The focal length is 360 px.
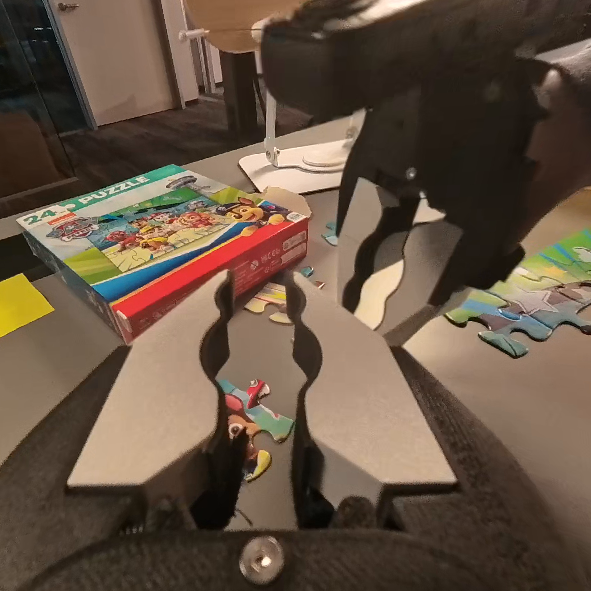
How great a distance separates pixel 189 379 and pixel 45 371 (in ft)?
0.712

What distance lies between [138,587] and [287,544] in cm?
2.0

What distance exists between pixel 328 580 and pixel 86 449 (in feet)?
0.158

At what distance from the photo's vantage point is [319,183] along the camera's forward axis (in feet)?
1.560

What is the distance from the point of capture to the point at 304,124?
3.145 m

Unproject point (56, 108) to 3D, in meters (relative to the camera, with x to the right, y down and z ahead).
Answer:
(-2.234, -1.716, 3.252)

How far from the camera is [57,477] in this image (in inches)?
2.32

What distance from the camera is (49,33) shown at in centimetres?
302.8

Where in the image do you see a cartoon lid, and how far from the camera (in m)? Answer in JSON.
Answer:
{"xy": [160, 245], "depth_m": 0.290}

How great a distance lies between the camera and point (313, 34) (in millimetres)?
105

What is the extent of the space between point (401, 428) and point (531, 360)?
217 millimetres

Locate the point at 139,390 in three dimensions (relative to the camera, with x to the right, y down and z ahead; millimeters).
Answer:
(-36, 21, 78)

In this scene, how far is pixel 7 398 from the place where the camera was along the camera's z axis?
218 mm

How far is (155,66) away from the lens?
3.594m

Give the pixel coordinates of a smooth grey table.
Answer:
(535,465)

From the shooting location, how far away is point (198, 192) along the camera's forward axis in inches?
14.51
